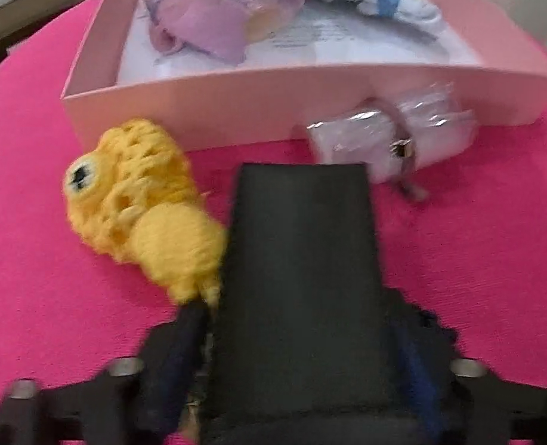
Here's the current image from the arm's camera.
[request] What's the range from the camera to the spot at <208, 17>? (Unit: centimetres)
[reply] Around 23.4 centimetres
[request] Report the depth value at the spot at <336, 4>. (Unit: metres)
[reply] Around 0.329 metres
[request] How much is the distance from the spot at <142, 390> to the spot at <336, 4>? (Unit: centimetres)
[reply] Around 37.1 centimetres
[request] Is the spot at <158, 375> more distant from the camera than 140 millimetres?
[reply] No
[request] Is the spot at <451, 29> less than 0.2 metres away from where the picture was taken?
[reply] No
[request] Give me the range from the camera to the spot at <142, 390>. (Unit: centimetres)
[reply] Around 7.8 centimetres
